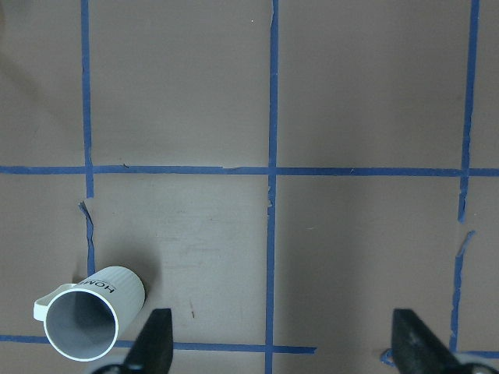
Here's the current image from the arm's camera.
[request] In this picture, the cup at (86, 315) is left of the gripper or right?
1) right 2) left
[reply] 2) left
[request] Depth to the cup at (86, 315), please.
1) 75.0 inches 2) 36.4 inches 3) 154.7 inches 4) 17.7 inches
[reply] 4) 17.7 inches
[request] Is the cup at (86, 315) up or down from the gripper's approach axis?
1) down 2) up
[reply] 1) down
